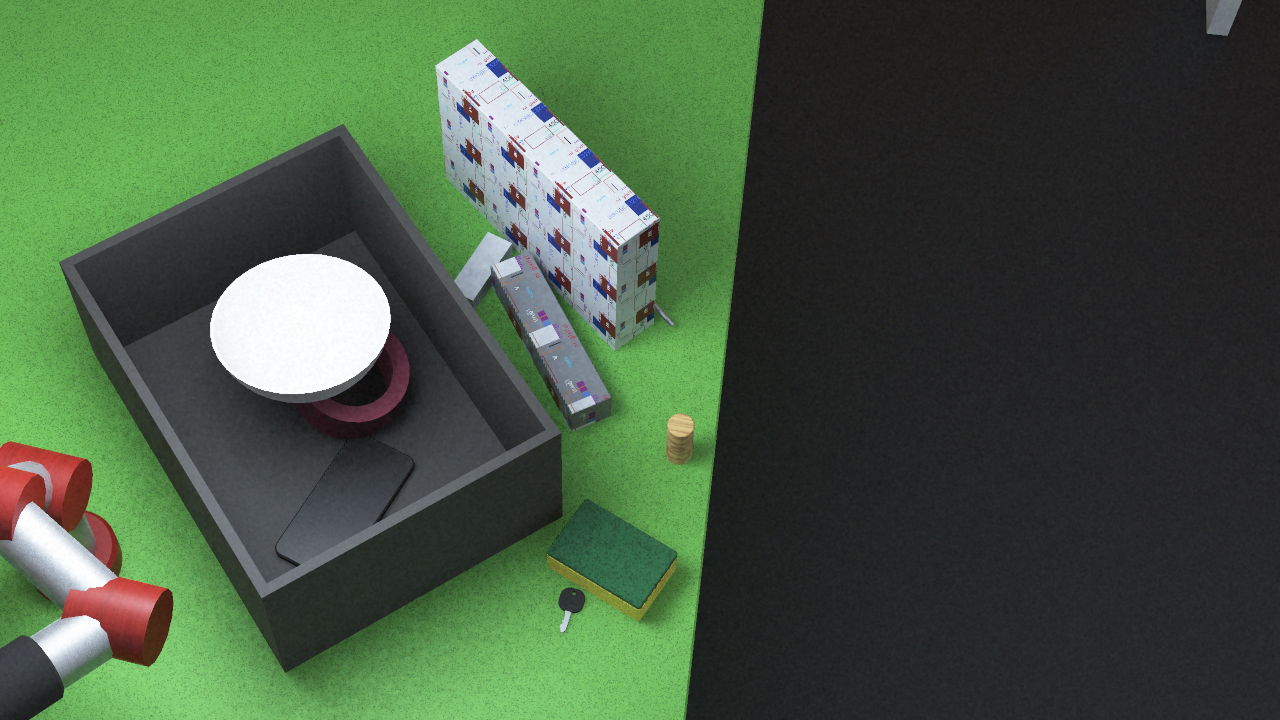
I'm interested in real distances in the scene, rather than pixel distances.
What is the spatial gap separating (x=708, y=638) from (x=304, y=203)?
85.2cm

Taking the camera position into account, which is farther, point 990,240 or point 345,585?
point 990,240

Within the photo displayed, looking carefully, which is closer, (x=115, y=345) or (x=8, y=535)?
(x=8, y=535)

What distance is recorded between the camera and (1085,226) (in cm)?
300.9

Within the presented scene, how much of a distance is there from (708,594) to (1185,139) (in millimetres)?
996

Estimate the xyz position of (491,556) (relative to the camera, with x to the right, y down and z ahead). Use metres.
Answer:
(-0.141, 0.186, 2.050)

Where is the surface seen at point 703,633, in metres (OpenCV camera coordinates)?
(0.079, 0.341, 2.690)

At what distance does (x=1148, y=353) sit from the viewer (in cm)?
290.9

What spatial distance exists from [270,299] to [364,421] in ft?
0.485

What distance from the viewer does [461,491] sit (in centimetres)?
190.2

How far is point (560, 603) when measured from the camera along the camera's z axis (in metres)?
2.025

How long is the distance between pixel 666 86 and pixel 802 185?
72.8cm

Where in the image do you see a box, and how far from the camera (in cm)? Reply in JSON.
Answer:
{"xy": [551, 341], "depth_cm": 212.6}

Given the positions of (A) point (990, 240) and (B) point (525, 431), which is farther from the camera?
(A) point (990, 240)

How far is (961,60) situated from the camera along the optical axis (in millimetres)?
3150

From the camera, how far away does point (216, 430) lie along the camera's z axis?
82.98 inches

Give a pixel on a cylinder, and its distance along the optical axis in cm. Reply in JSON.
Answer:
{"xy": [679, 438], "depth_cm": 205.6}

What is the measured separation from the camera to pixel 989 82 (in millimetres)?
3131

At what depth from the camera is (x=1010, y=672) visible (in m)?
2.674
